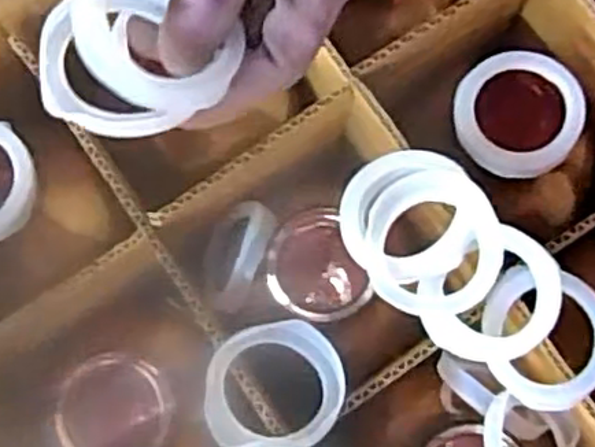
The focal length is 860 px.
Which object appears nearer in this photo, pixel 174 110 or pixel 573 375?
pixel 174 110

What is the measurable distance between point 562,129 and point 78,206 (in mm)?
234

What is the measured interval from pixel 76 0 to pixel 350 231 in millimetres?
146

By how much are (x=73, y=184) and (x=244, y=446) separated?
161 millimetres

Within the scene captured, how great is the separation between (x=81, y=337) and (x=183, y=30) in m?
0.195

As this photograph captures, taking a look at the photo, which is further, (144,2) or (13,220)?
(13,220)

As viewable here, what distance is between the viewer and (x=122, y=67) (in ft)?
0.961

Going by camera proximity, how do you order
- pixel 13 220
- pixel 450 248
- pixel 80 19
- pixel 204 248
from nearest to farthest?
pixel 80 19
pixel 450 248
pixel 13 220
pixel 204 248

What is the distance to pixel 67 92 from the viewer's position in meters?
0.302

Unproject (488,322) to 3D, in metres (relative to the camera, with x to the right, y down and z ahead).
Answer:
(0.082, 0.043, 0.366)

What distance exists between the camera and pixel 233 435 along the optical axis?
35.8cm

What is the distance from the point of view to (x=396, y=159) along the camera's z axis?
36.7 cm

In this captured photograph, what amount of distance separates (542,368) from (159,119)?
19.6 centimetres

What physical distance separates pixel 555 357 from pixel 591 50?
15.9cm

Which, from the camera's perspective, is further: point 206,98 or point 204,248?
point 204,248

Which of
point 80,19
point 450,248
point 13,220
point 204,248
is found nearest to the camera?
point 80,19

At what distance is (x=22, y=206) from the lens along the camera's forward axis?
0.391m

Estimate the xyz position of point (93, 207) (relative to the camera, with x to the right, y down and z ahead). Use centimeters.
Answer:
(-10.2, -0.8, 42.9)

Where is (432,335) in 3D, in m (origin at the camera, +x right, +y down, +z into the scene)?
(0.057, 0.047, 0.359)

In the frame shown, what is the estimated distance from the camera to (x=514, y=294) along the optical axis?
0.365 m

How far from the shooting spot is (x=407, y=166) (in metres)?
0.363

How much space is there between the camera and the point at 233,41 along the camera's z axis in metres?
0.308

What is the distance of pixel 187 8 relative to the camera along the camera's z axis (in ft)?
0.959
